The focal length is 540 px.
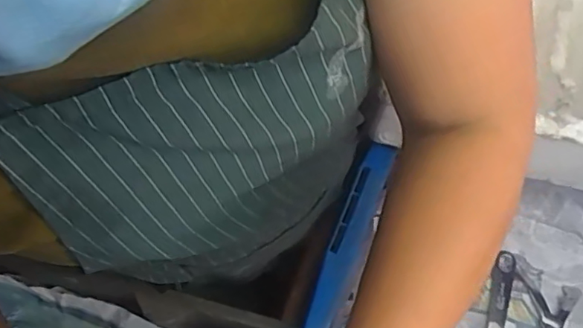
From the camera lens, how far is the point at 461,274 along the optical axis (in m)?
0.310

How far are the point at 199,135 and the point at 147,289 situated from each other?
1.059ft

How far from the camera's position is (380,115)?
50.1 cm

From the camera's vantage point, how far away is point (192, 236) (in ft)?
1.099

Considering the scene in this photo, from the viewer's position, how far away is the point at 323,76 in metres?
0.300

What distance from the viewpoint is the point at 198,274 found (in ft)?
1.539

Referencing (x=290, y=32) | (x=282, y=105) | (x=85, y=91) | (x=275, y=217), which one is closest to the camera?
(x=85, y=91)

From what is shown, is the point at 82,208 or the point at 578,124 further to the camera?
the point at 578,124

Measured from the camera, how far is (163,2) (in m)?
0.231

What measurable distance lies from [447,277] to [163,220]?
0.165 m

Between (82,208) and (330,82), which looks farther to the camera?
(330,82)

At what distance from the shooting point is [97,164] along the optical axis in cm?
26.5

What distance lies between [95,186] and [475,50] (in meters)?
0.206

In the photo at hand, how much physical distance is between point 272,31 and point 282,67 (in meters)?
0.027

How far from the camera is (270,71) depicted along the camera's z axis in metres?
0.283

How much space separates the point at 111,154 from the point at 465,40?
0.611ft

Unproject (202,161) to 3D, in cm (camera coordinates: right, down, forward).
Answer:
(-4.9, -0.1, 30.1)

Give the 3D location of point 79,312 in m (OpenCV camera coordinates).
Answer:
(-0.253, 0.176, 0.625)

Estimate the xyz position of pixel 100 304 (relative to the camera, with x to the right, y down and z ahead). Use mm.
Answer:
(-225, 165, 621)

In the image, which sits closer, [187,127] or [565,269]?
[187,127]

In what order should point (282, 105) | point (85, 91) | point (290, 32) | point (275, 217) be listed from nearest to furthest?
point (85, 91) < point (290, 32) < point (282, 105) < point (275, 217)

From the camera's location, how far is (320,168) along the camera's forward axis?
0.430 meters
